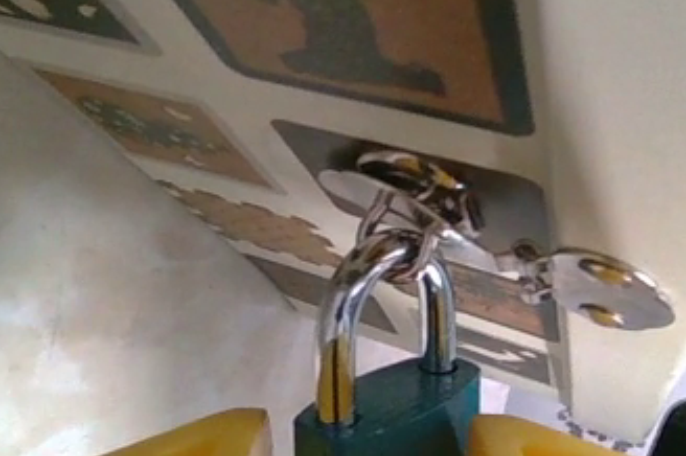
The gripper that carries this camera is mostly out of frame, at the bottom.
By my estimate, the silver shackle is 8.8 centimetres from the camera.
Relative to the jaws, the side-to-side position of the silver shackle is 0.2 centimetres right.
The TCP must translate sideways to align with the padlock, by 0.1 centimetres right.
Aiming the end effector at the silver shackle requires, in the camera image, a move up.
